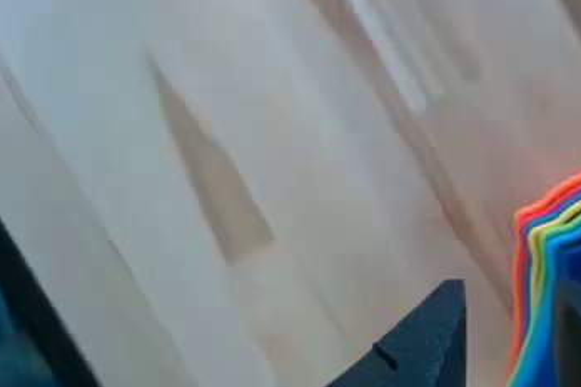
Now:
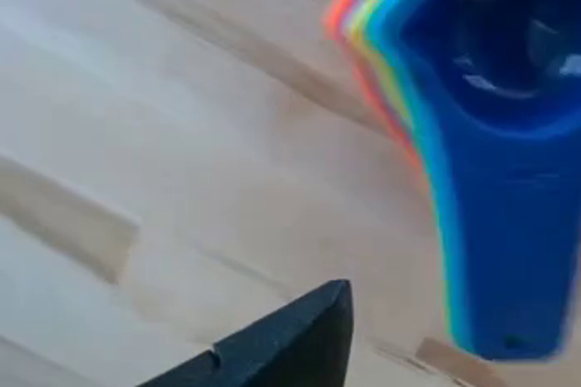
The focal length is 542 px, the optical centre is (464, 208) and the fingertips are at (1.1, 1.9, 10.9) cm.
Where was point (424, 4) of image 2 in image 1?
out of view
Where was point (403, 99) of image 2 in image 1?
[539, 296]
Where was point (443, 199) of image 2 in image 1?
[524, 371]
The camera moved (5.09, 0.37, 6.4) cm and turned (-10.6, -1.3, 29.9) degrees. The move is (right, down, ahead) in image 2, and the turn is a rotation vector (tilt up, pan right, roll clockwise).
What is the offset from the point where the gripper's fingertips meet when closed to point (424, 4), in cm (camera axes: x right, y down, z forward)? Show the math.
Same point in image 1: out of view, so can't triangulate
Estimated depth ≈ 12.8 cm
Right of the camera = (x - centre x) · depth / focal length = (424 - 464) · 12.8 / 542 = -0.9 cm
Down from the camera = (y - centre y) · depth / focal length = (4 - 208) · 12.8 / 542 = -4.8 cm
From the fingertips = (right, down, depth) - fingertips = (-0.9, -4.8, 12.8) - (1.1, 1.9, 10.9) = (-2.0, -6.7, 1.9) cm
Is that point where the fingertips would close? no
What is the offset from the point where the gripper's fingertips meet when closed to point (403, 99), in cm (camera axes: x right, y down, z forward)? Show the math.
Same point in image 1: (539, 296)
Lens distortion: small
Corrected for the turn = (539, 296) rotated by (10.6, 1.3, -29.9) degrees = (559, 148)
Shift in x = 559 - 403 = 156 px
Pixels from centre = 559 - 464 = 95 px
Depth = (focal length · move right - pixels from centre · move ahead) / shift = (542 · 5.09 - 95 · 6.4) / 156 = (2758.78 - 608) / 156 = 2150.78 / 156 = 13.8 cm
Right of the camera = (x - centre x) · depth / focal length = (403 - 464) · 13.8 / 542 = -1.6 cm
Down from the camera = (y - centre y) · depth / focal length = (99 - 208) · 13.8 / 542 = -2.8 cm
From the fingertips = (right, down, depth) - fingertips = (-1.6, -2.8, 13.8) - (1.1, 1.9, 10.9) = (-2.7, -4.7, 2.9) cm
Is that point where the fingertips would close? no
